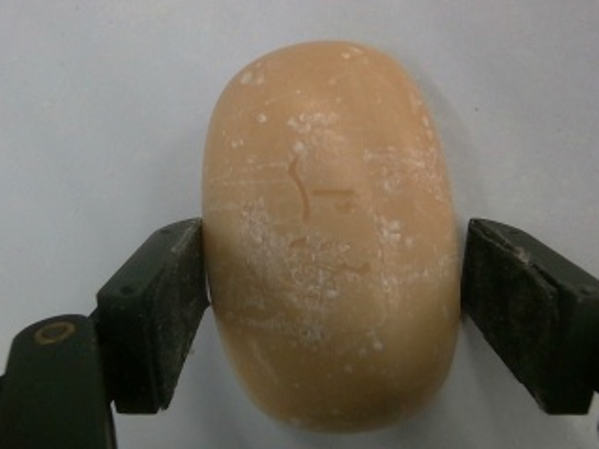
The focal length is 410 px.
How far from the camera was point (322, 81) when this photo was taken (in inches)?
2.94

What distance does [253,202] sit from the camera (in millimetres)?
75

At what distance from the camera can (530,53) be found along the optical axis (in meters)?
0.105

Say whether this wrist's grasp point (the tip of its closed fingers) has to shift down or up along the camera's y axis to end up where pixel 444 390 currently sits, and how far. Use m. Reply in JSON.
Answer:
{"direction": "down", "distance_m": 0.036}

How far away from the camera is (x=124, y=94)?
0.399 ft

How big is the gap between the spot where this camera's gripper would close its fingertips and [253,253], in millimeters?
42

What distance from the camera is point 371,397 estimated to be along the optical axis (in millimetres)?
72

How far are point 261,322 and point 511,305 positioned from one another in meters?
0.047

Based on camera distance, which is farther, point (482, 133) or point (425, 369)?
point (482, 133)

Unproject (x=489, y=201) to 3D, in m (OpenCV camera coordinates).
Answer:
(0.049, -0.006, 0.104)

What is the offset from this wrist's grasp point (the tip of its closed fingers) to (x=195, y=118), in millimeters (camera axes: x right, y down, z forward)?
(-40, -37, 5)

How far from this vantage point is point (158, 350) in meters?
0.066

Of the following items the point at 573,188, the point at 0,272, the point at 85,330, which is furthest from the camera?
the point at 0,272

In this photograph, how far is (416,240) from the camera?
7.2 cm

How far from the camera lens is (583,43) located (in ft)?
0.337

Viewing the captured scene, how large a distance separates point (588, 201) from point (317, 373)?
0.267ft

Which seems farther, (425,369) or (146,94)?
(146,94)

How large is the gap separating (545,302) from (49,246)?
12.9 centimetres

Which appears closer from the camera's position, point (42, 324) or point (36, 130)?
point (42, 324)

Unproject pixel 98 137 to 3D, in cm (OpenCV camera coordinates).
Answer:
(-6.0, -2.6, 12.2)

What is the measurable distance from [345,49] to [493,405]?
0.091 meters

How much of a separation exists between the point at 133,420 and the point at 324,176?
9.2 cm

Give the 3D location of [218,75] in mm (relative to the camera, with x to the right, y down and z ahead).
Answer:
(-23, -43, 117)

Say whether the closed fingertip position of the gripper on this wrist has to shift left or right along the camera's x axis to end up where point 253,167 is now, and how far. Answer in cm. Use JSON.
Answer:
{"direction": "left", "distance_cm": 1.8}

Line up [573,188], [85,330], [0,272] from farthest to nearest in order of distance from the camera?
[0,272] → [573,188] → [85,330]

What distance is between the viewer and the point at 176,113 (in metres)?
0.119

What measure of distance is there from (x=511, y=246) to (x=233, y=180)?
0.054 metres
